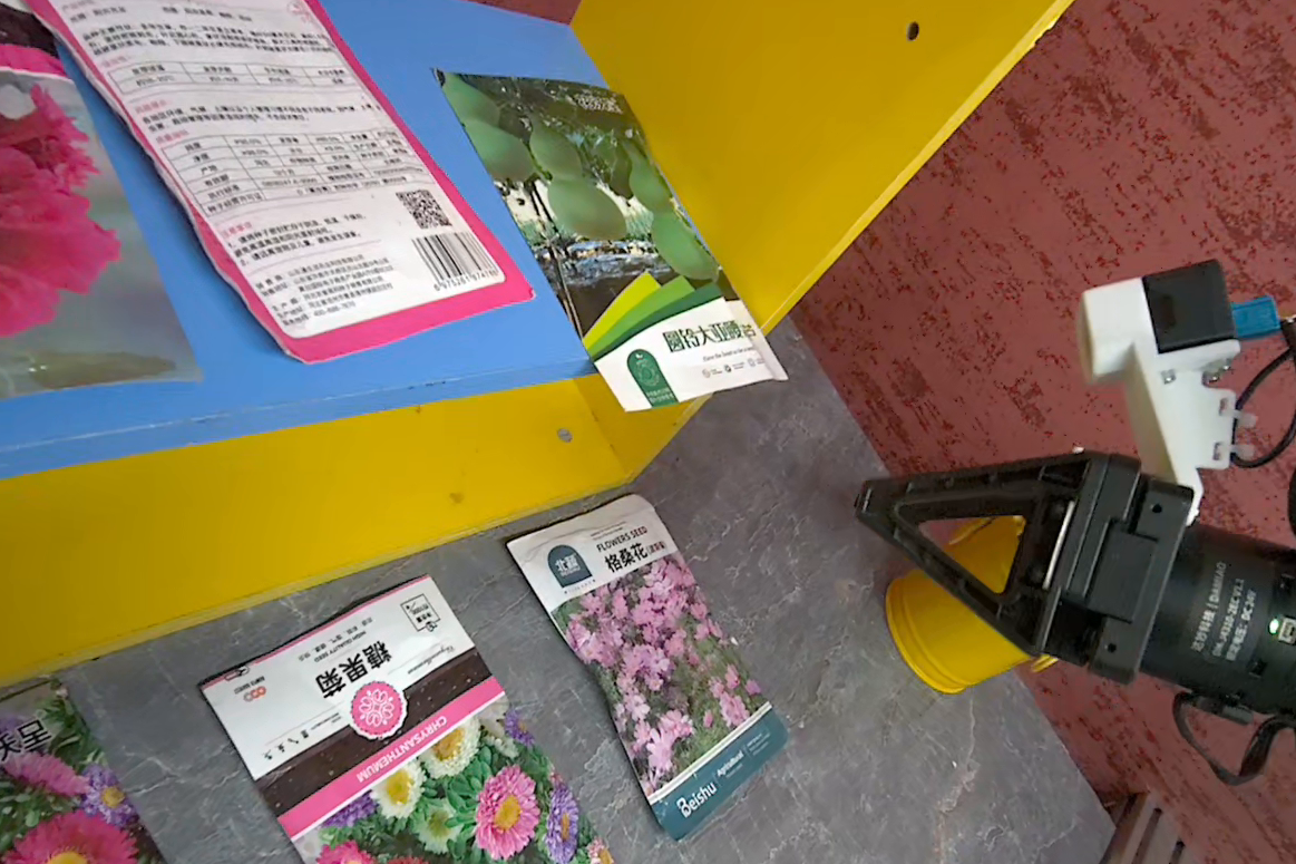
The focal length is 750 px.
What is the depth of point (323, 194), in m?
0.257
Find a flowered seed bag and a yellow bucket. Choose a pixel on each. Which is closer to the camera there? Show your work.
Flowered seed bag: at (697, 721), depth ≈ 41.8 cm
Yellow bucket: at (957, 652), depth ≈ 53.3 cm
Depths: 41.8 < 53.3
Closer to the camera: flowered seed bag
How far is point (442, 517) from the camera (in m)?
0.390
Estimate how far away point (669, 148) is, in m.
0.396
